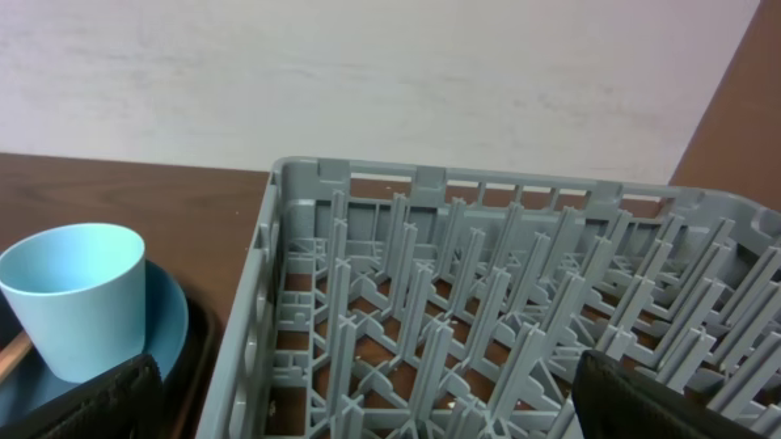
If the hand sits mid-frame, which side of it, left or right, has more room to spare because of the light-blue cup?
right

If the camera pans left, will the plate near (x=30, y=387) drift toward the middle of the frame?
yes

